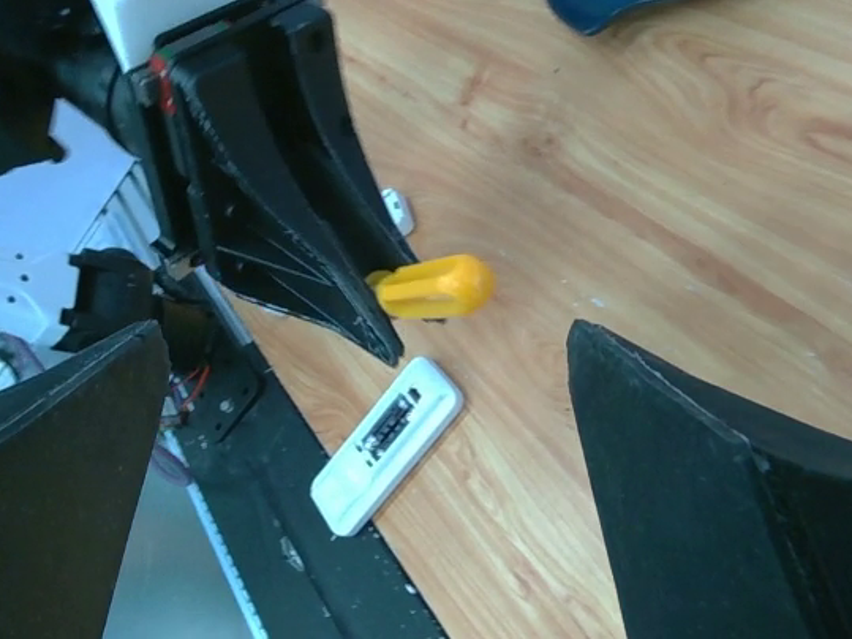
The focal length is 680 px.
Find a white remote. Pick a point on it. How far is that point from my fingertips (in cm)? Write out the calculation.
Where the fingertips would meet: at (338, 338), depth ≈ 14.9 cm
White remote: at (416, 408), depth ≈ 45.1 cm
Forward = object depth - fingertip depth = 45.1 - 14.9 = 30.2 cm
Right of the fingertips ≈ 3.9 cm
Down from the fingertips ≈ 8.4 cm
Distance = √(forward² + right² + down²) = √(30.2² + 3.9² + 8.4²) = 31.6 cm
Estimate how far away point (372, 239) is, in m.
0.24
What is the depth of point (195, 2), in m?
0.21
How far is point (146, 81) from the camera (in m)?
0.21
